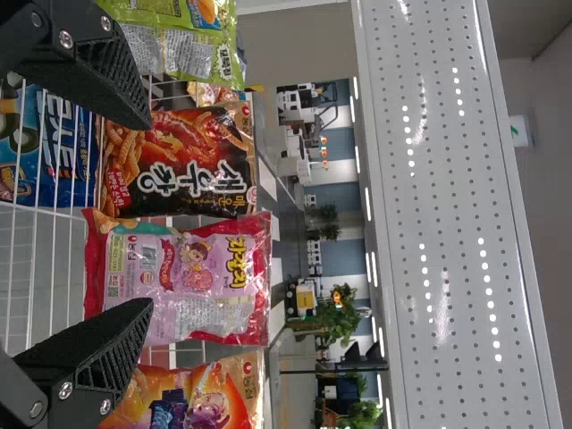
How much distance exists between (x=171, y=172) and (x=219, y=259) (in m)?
0.127

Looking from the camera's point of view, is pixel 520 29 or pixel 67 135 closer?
pixel 67 135

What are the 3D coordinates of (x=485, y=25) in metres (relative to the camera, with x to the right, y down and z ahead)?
(0.275, -0.263, 0.490)

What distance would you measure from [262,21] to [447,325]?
1.984 meters

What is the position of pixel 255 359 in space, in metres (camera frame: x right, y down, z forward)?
(-0.044, 0.189, 0.448)

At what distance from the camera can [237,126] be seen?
18.84 inches

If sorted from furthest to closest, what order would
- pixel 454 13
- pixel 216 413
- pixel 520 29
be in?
pixel 520 29, pixel 454 13, pixel 216 413

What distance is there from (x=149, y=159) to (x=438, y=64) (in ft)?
1.345

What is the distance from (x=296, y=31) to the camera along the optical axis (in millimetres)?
2019

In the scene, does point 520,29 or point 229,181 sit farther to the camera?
point 520,29

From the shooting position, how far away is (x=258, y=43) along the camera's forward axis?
6.868ft

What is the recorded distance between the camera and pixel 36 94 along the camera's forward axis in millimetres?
436

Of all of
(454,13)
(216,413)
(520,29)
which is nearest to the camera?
(216,413)

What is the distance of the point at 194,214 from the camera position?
0.477m

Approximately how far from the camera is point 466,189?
451 mm

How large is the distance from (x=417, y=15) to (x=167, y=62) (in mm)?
362

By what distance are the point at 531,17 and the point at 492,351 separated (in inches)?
94.45

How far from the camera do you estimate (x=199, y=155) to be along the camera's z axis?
1.487 feet

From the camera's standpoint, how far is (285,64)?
2.265 meters

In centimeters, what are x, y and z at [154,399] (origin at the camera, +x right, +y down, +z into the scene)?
(-14.9, 20.7, 38.4)

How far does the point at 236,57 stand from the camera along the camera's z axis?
0.549m

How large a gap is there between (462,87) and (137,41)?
0.433 meters
